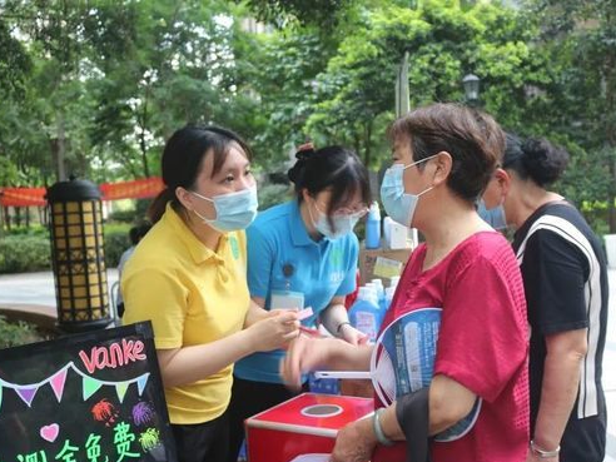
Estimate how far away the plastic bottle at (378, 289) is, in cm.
303.3
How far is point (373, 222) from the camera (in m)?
3.922
